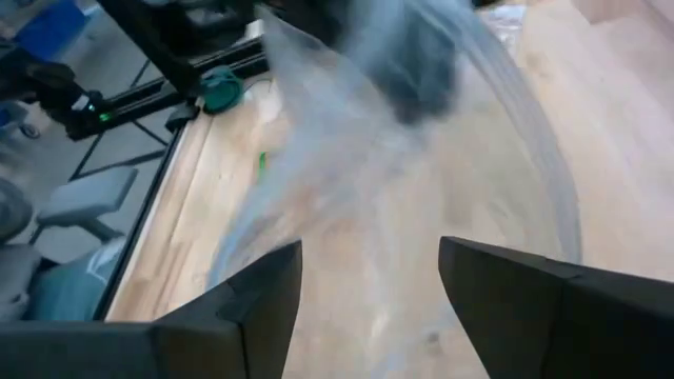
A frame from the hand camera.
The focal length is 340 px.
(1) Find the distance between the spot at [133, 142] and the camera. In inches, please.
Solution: 83.8 in
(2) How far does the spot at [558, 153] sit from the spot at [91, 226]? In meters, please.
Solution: 0.791 m
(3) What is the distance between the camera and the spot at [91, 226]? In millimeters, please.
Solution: 676 mm
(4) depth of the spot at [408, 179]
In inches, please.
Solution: 11.4 in
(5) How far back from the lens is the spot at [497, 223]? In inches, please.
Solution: 9.4 in
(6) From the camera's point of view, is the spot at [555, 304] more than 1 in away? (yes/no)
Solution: yes
